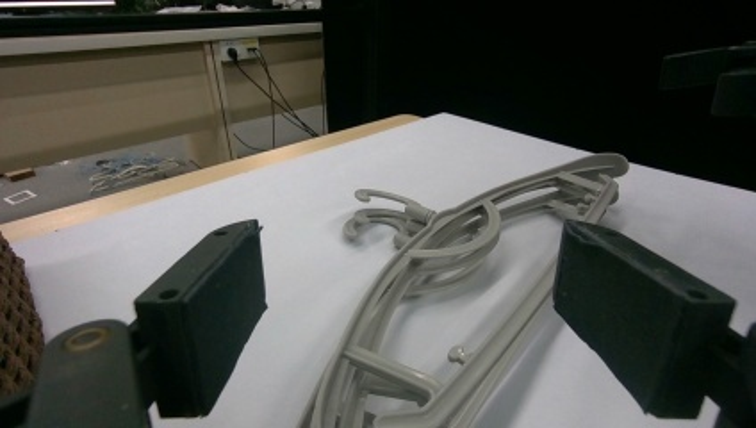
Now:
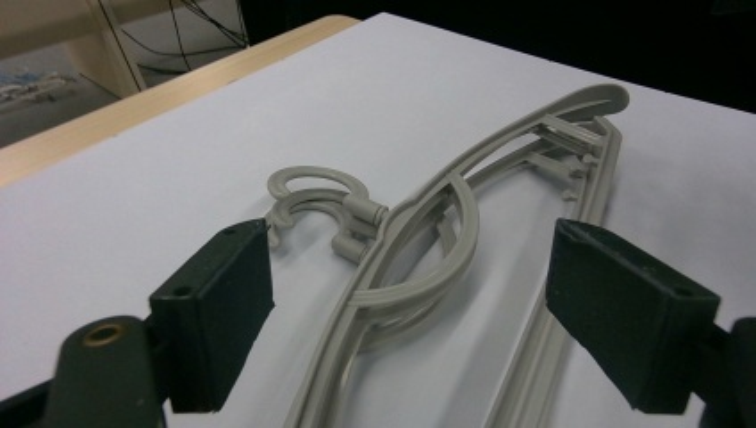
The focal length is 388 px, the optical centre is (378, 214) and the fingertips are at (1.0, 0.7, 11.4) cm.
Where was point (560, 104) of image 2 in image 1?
[573, 165]
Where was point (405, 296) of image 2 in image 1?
[443, 255]
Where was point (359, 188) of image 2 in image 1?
[415, 203]
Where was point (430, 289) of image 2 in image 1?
[461, 255]
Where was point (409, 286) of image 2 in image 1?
[446, 250]
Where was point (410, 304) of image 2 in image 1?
[446, 264]
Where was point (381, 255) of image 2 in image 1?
[428, 235]
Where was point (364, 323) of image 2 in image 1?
[413, 274]
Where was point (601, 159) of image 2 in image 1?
[599, 197]
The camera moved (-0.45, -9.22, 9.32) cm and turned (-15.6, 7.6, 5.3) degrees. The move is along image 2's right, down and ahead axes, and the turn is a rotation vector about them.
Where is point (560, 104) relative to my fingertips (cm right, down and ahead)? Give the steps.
Match in image 1: (573, 165)
Lens distortion: small
Without the rotation = (573, 165) rotated by (15.6, -7.6, -5.3) degrees = (514, 41)
Disparity in y = 41 - 104 = -63 px
Pixels from centre = 41 - 214 = -173 px
Depth = (focal length × move down - pixels from centre × move ahead) / disparity = (388 × (-9.22) - (-173) × 9.32) / (-63) = (-3577.36 - (-1612.36)) / (-63) = -1965 / (-63) = 31.2 cm
Right of the camera ≈ 14.8 cm
Down from the camera ≈ -9.0 cm
Offset = (right, down, depth) - fingertips = (14.8, -9.0, 31.2) - (1.0, 0.7, 11.4) = (13.8, -9.7, 19.8) cm
Would the fingertips close on that exact spot? no
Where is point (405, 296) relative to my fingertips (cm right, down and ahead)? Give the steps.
Match in image 1: (443, 255)
Lens distortion: small
Without the rotation = (443, 255) rotated by (15.6, -7.6, -5.3) degrees = (390, 145)
Disparity in y = 145 - 296 = -151 px
Pixels from centre = 145 - 214 = -69 px
Depth = (focal length × move down - pixels from centre × move ahead) / disparity = (388 × (-9.22) - (-69) × 9.32) / (-151) = (-3577.36 - (-643.08)) / (-151) = -2934.28 / (-151) = 19.4 cm
Right of the camera = (x - centre x) × depth / focal length = (405 - 378) × 19.4 / 388 = 1.3 cm
Down from the camera = (y - centre y) × depth / focal length = (296 - 214) × 19.4 / 388 = 4.1 cm
Offset = (right, down, depth) - fingertips = (1.3, 4.1, 19.4) - (1.0, 0.7, 11.4) = (0.3, 3.4, 8.0) cm
Would the fingertips close on that exact spot? no
